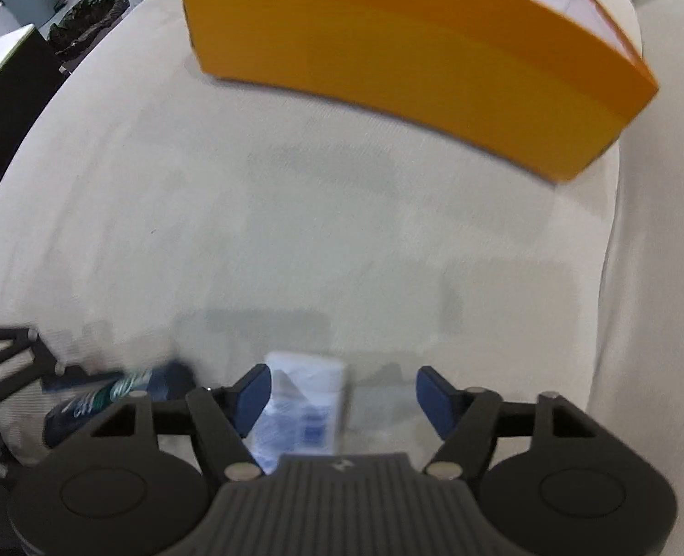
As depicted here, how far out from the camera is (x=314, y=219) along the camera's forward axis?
18.7cm

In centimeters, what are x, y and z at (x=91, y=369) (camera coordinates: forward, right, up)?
(17.1, -16.0, -5.6)

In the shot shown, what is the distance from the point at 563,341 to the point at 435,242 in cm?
10.5

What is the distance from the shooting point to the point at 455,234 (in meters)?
0.19

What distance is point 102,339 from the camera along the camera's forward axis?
174mm

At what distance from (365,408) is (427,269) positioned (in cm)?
8.1

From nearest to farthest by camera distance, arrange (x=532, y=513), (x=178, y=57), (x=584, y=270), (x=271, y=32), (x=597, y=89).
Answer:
(x=532, y=513)
(x=597, y=89)
(x=271, y=32)
(x=584, y=270)
(x=178, y=57)

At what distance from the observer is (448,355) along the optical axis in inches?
6.86

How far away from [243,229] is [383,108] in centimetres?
11.8

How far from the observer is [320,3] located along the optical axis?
0.14 meters

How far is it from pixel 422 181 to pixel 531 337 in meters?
0.11

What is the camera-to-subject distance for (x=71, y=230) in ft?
0.61

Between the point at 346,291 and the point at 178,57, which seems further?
the point at 178,57

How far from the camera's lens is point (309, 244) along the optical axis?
18.4 cm

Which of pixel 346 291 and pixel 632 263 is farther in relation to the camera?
pixel 632 263

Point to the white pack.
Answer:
(304, 409)

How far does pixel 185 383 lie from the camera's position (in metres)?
0.16

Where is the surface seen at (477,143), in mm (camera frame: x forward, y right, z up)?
(205, 89, 91)
